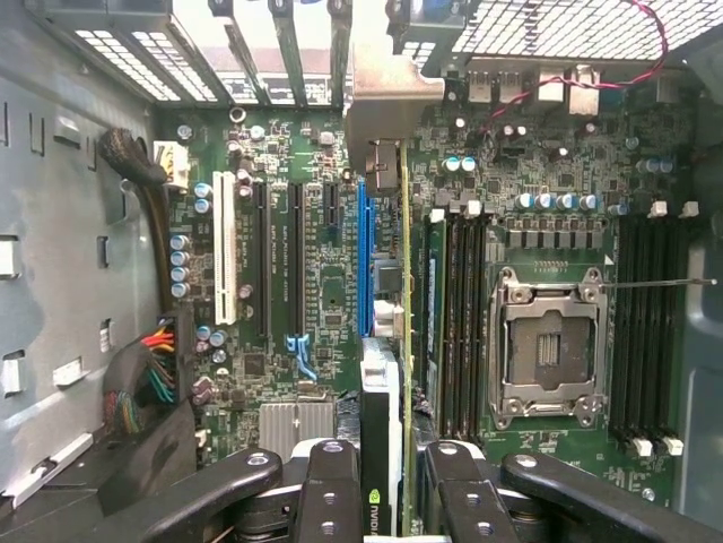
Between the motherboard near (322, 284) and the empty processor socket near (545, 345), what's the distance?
around 14.4 cm
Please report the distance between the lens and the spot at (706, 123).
around 26.5 cm
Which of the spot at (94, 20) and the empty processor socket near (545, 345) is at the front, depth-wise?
the spot at (94, 20)
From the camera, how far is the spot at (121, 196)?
around 21.8 cm
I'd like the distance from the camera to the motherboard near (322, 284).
around 26.9 cm
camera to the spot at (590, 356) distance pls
around 28.0 cm
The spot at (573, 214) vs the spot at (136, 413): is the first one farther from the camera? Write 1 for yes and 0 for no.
1
